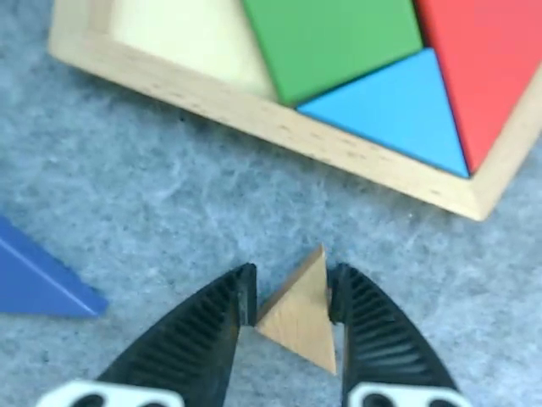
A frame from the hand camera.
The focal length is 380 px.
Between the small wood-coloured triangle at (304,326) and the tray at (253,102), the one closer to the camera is the tray.
